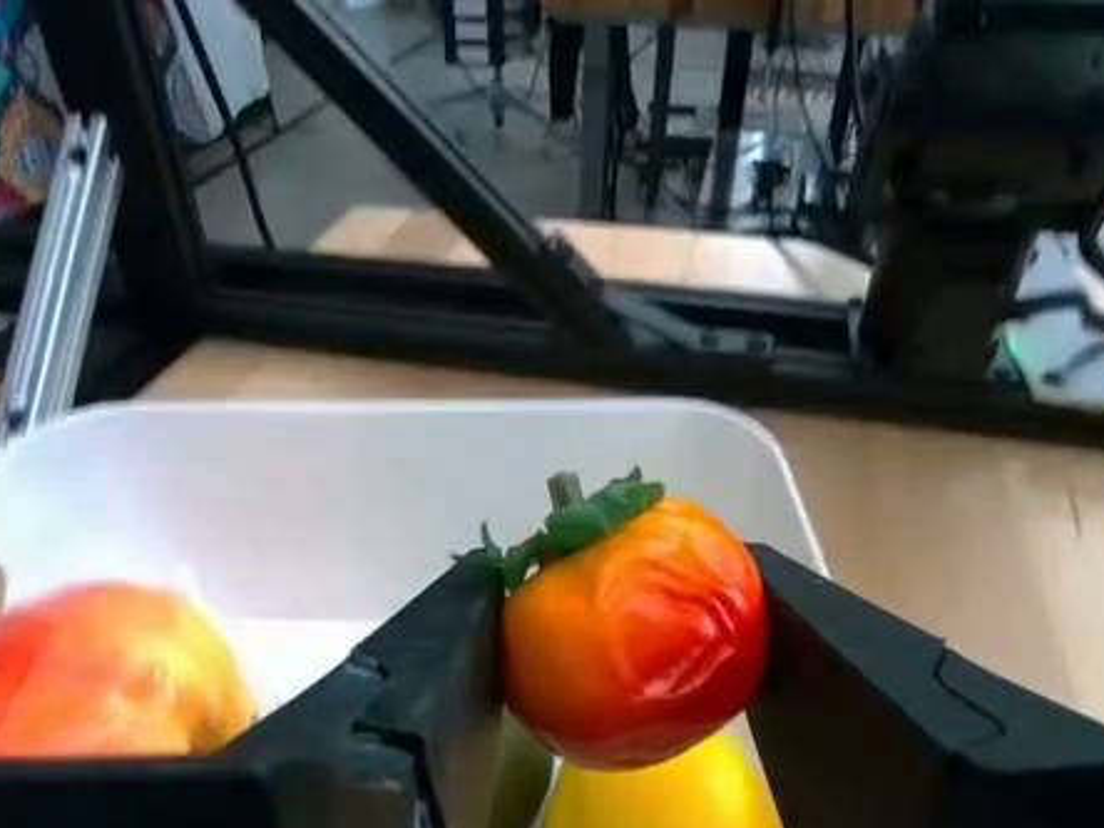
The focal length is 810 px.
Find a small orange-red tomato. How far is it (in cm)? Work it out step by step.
Location: (632, 622)
Edge pixels: (520, 714), (758, 575)
Apparent span = √((758 − 520)² + (714 − 575)²) = 276 px
Physical span ≈ 3.2 cm
Depth = focal length × physical span ÷ apparent span = 810 × 3.2 ÷ 276 = 9.4 cm
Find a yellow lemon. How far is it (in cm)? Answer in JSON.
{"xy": [650, 821], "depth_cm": 15.3}
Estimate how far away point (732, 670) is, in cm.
8.8
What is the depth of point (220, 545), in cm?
25.5
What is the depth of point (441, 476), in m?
0.24
